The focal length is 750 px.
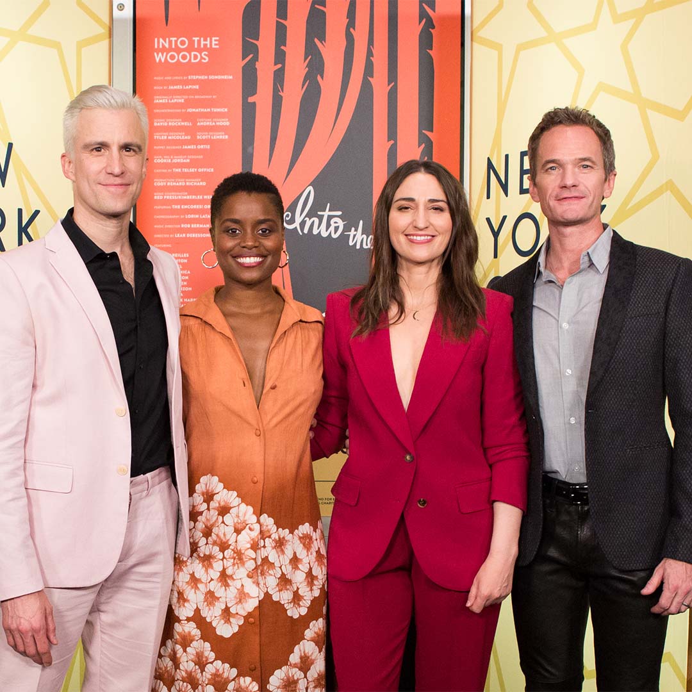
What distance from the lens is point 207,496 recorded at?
7.39ft

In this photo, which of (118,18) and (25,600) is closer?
(25,600)

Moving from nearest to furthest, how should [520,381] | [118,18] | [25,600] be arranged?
[25,600]
[520,381]
[118,18]

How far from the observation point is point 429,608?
2.13 metres

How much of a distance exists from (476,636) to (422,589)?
20 cm

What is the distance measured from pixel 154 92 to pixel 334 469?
6.10 feet

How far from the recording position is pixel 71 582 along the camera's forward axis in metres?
1.99

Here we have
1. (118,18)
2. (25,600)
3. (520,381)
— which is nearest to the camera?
(25,600)

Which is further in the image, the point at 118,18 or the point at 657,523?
the point at 118,18

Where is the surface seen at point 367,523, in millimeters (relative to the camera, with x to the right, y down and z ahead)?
(62, 511, 2154)

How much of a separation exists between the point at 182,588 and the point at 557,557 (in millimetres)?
1109

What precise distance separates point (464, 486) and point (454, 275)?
0.64 meters

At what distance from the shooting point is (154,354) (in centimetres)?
218

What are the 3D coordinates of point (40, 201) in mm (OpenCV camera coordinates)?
(-1364, -646, 3348)

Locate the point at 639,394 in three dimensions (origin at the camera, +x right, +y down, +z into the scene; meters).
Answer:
(0.83, 0.14, 2.11)

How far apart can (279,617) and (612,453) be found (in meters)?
1.08

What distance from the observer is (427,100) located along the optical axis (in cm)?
330

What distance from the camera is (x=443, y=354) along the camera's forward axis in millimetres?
2146

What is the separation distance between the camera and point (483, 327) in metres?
2.20

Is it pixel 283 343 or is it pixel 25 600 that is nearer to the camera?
pixel 25 600

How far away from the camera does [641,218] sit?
3145mm

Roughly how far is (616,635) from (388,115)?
228 centimetres

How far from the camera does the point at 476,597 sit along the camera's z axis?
208 cm
